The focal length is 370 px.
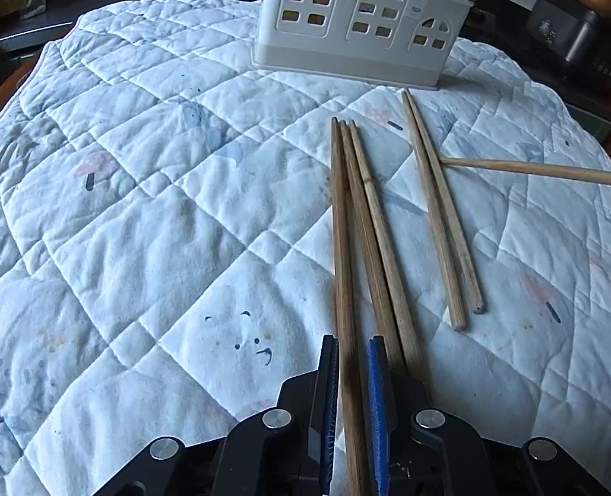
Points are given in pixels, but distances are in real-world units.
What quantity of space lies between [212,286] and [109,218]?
0.07 metres

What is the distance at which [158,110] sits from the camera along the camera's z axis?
0.773ft

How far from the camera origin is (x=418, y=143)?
0.25m

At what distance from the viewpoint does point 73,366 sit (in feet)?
0.39

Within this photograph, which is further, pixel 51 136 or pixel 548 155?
pixel 548 155

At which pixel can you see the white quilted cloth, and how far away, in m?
(111, 228), 0.164 m

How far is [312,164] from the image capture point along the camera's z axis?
21.6 cm

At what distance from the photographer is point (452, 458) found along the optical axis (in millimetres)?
61

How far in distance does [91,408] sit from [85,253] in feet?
0.25

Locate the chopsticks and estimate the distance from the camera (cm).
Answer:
(367, 228), 18.3 cm

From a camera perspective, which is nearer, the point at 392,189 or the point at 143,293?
the point at 143,293

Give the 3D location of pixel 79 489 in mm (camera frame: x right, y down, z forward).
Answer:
(-83, 83, 89)

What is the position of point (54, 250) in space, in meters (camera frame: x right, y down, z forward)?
(-0.125, 0.001, 0.151)

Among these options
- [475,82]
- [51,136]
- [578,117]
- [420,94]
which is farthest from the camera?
[578,117]

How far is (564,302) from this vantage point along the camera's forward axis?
179mm

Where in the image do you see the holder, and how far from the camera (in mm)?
[355, 14], 265 mm

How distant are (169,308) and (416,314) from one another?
0.11 m

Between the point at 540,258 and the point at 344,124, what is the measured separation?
0.16m

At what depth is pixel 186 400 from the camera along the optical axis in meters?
0.12

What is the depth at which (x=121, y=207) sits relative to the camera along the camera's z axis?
173 mm
